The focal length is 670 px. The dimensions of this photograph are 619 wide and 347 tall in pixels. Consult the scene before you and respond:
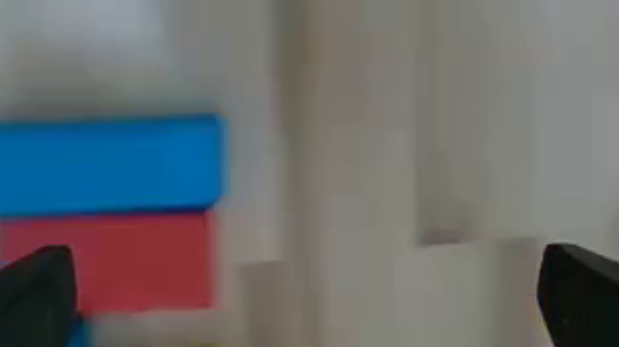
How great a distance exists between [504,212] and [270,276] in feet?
0.248

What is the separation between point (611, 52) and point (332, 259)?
0.104 meters

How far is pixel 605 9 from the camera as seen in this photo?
20.1 cm

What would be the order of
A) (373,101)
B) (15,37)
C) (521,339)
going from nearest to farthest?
(15,37), (373,101), (521,339)

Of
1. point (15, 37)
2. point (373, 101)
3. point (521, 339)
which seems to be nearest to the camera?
point (15, 37)

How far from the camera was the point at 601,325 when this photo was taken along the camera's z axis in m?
0.094

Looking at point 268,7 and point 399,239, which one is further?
point 399,239

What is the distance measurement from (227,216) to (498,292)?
3.62 inches

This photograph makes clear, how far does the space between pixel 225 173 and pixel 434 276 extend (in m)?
0.078

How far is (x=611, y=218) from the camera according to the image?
0.220m

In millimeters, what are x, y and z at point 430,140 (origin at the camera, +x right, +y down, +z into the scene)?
(36, -10, 203)

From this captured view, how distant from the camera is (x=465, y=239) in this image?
0.214m

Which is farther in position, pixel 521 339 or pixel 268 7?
pixel 521 339

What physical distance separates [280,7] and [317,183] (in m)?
0.053

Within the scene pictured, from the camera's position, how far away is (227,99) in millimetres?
189

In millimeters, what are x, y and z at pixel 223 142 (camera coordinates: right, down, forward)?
(-23, -8, 179)

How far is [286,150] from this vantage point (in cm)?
19.6

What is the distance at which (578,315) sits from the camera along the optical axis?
0.327ft

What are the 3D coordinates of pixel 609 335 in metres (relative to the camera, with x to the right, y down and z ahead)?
(0.040, 0.022, 0.093)

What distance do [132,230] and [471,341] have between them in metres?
0.118

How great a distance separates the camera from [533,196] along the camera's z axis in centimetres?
21.4

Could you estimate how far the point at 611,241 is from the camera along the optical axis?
0.730ft
